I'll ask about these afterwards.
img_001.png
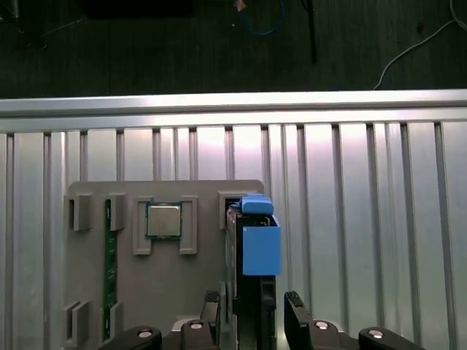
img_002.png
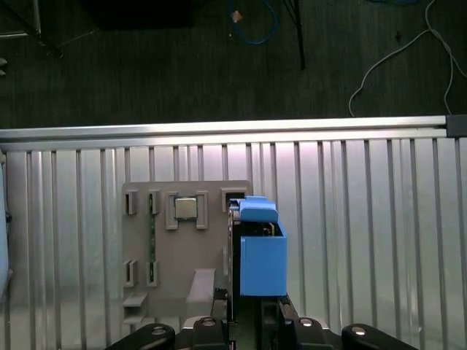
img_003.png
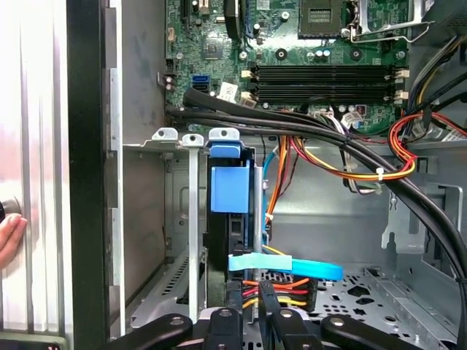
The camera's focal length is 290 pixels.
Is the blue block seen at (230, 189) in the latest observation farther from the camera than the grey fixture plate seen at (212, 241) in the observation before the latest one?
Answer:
nope
